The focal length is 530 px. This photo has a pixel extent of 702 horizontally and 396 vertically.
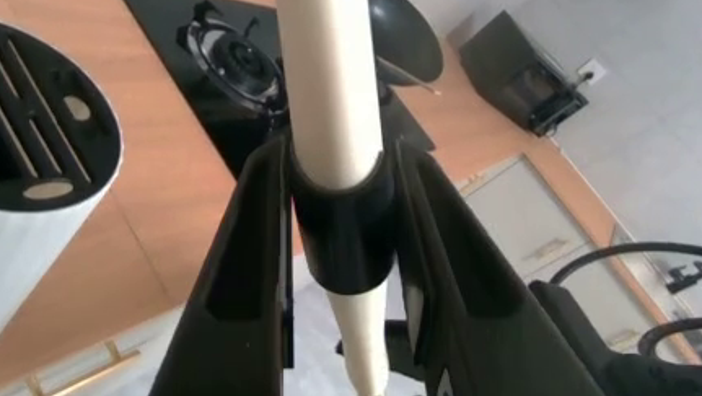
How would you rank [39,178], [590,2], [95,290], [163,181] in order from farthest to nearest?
[590,2]
[163,181]
[95,290]
[39,178]

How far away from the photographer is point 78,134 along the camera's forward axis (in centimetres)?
29.0

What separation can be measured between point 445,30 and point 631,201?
0.83 metres

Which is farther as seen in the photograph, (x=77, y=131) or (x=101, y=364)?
(x=101, y=364)

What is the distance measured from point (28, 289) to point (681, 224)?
1.93 metres

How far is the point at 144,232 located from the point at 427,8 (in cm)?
133.3

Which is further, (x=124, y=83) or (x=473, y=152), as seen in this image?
(x=473, y=152)

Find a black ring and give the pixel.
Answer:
[341,224]

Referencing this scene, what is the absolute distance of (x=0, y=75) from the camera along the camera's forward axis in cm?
27.4

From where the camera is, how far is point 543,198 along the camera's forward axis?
5.178ft

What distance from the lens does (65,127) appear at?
287 millimetres

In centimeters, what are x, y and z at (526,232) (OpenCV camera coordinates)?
(50.6, 9.9, 161.2)

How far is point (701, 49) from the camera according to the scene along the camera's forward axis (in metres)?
1.74

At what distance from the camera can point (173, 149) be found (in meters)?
0.64

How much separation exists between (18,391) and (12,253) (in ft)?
0.65

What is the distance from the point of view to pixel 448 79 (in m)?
1.60

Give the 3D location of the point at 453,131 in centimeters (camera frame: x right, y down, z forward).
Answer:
(24.7, -16.4, 133.7)

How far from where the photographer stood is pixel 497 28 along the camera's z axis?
5.694 ft
